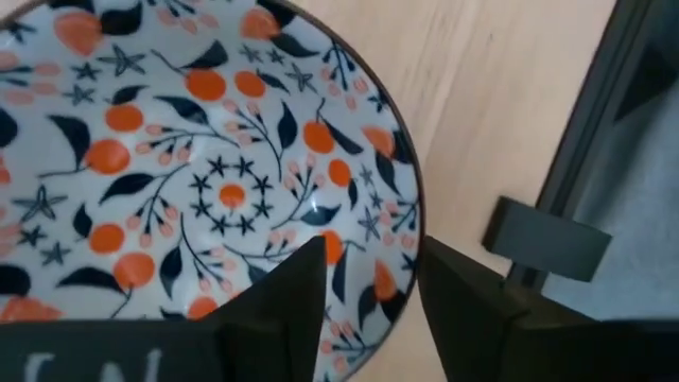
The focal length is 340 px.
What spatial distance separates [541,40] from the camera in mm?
144

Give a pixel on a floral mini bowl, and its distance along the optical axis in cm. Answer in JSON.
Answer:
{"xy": [202, 169], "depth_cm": 11.8}

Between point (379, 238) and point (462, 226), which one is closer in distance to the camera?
point (379, 238)

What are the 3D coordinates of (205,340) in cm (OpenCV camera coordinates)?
(-1.4, 1.5, 3.4)

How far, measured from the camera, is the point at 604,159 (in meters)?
0.163

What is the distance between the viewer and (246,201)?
4.79 inches

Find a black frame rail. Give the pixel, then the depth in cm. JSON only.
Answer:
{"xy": [594, 138], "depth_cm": 15.9}

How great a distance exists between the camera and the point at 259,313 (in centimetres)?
6.1

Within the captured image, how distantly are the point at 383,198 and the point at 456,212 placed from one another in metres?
0.072

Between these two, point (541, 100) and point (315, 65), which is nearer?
point (315, 65)

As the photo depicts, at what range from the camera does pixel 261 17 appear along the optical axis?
8.4 centimetres

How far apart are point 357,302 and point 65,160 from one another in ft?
0.321

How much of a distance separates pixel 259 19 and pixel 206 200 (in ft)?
0.210

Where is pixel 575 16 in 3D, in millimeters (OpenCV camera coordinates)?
(98, -75, 143)

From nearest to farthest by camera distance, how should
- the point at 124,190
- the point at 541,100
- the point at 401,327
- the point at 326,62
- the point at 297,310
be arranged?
the point at 297,310, the point at 326,62, the point at 124,190, the point at 541,100, the point at 401,327

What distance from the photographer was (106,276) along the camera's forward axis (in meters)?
0.111

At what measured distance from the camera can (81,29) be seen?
0.274 feet

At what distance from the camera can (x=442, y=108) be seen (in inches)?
5.76
